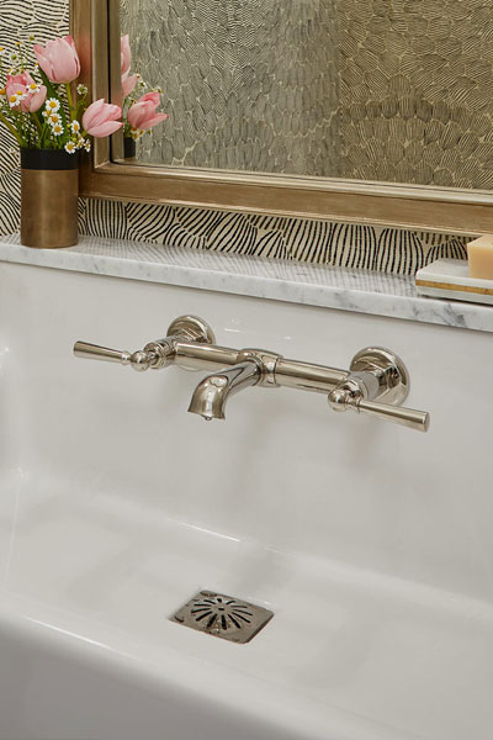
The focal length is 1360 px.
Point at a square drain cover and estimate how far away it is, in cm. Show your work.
Pixel: (223, 617)
Edge pixels: (176, 612), (269, 620)
Apparent size = √((269 − 176)² + (620 − 612)²) = 93 px
Physical size ≈ 9.0 cm
Distance from the camera = focal length × physical size ÷ apparent size = 1360 × 9.0 ÷ 93 = 131.6 cm
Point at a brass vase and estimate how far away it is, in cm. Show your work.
Pixel: (49, 197)
Edge pixels: (48, 149), (49, 248)
Apparent size = √((49 − 48)² + (248 − 149)²) = 99 px
Physical size ≈ 10.9 cm
Distance from the camera = focal length × physical size ÷ apparent size = 1360 × 10.9 ÷ 99 = 149.7 cm
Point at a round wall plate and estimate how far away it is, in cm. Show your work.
Pixel: (383, 373)
Edge pixels: (362, 349), (406, 397)
Apparent size = √((406 − 362)² + (397 − 349)²) = 65 px
Physical size ≈ 6.3 cm
Distance from the camera = focal length × physical size ÷ apparent size = 1360 × 6.3 ÷ 65 = 131.8 cm
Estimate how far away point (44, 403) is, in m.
1.582
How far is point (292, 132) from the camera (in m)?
1.422
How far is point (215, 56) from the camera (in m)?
1.449
